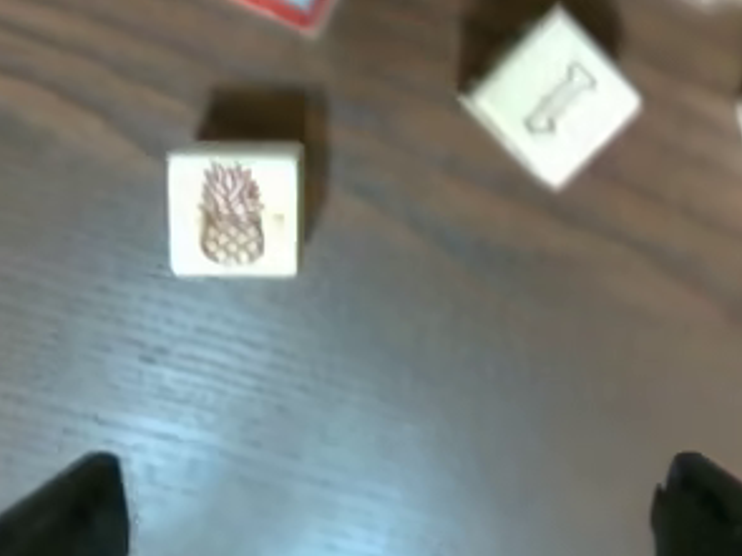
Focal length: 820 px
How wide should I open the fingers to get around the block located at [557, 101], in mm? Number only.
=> 32
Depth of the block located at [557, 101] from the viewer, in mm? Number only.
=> 191
